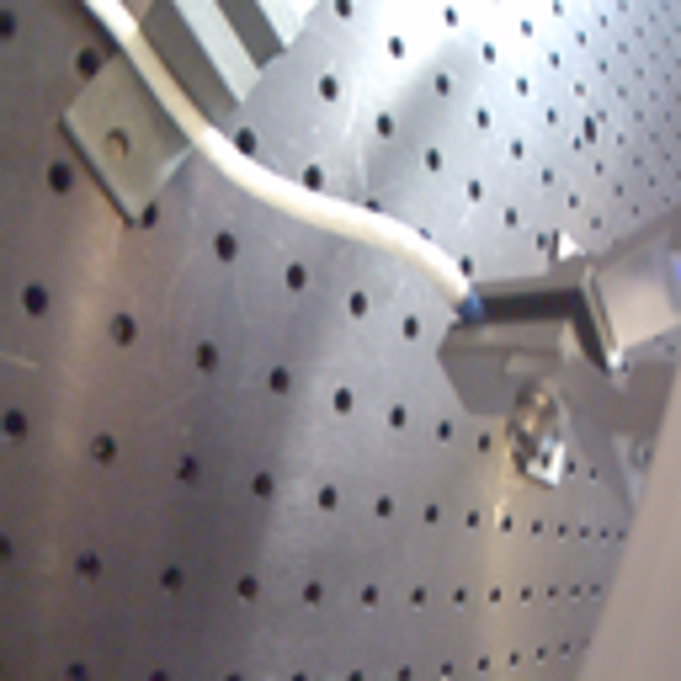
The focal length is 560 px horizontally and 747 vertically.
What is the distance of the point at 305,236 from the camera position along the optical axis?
0.172 meters

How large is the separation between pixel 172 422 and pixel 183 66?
0.071 metres

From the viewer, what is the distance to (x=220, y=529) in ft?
0.514

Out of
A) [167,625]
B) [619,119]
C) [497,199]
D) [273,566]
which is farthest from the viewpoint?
[619,119]

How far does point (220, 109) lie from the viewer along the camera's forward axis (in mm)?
132

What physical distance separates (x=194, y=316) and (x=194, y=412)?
0.066 feet

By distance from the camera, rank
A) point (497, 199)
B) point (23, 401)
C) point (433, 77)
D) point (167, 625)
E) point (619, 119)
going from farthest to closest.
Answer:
point (619, 119), point (497, 199), point (433, 77), point (167, 625), point (23, 401)

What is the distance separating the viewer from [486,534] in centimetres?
22.9

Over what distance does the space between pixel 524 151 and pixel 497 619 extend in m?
0.160

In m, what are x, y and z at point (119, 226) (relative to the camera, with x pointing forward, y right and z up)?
(0.137, -0.059, 0.023)

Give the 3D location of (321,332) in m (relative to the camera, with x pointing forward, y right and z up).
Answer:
(0.176, -0.007, 0.003)

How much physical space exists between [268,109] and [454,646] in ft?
0.570

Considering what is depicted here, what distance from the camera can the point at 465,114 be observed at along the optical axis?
214mm

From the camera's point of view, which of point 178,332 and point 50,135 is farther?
point 178,332

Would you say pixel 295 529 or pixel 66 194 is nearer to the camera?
pixel 66 194

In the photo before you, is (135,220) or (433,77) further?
(433,77)

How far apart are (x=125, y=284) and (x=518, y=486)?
18.1cm

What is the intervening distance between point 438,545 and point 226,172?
0.134 m

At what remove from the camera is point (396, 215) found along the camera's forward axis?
19.3cm

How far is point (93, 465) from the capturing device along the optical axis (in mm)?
134

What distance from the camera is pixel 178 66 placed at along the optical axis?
133 mm

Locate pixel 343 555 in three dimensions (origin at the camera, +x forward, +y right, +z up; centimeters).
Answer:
(18.3, -0.1, -5.3)

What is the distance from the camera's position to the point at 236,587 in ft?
0.526
